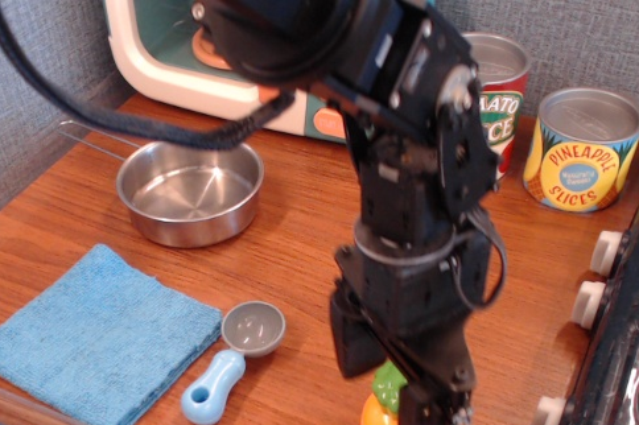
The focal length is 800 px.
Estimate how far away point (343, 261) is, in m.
0.373
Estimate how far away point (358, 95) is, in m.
0.231
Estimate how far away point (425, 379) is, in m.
0.336
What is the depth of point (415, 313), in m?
0.332
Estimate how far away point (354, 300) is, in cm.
37.9
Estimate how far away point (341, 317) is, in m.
0.378
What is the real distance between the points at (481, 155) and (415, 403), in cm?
10.5
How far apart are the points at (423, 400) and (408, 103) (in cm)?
13.4
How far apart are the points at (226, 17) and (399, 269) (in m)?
0.133
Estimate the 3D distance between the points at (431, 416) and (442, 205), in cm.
9.6
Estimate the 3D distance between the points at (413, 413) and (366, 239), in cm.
7.8
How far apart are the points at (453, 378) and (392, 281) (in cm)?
4.6
